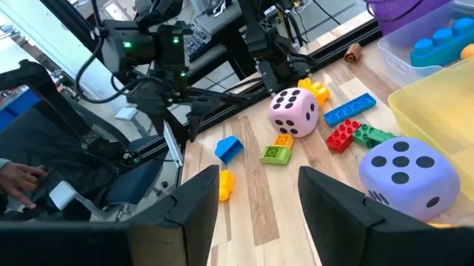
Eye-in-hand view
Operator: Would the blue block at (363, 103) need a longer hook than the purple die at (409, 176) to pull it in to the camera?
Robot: yes
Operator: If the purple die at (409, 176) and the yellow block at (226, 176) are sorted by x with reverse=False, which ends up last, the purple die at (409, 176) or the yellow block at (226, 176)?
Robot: the purple die
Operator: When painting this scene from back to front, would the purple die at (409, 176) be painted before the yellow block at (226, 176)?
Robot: no
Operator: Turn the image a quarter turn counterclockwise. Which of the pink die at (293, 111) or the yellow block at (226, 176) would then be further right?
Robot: the yellow block
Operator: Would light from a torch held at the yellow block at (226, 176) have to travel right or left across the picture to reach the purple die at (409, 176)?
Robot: right
